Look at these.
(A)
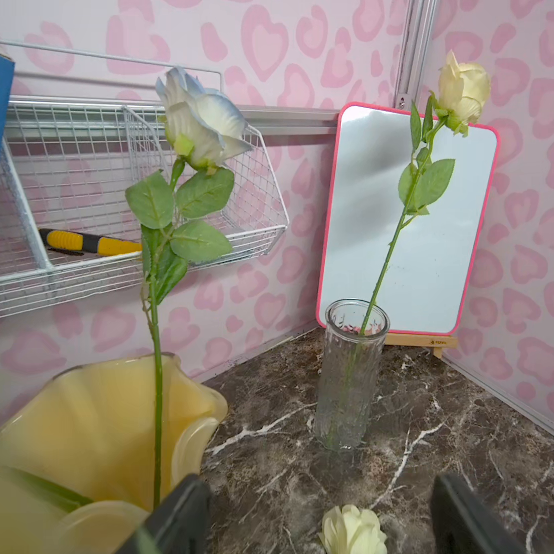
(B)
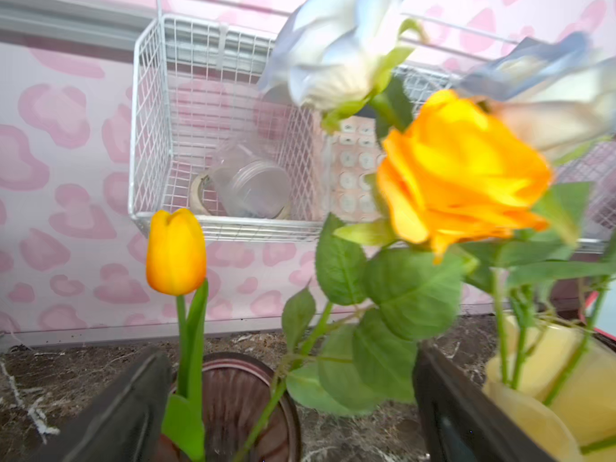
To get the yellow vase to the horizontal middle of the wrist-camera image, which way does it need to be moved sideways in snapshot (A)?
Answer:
right
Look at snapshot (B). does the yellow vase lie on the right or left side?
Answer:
right
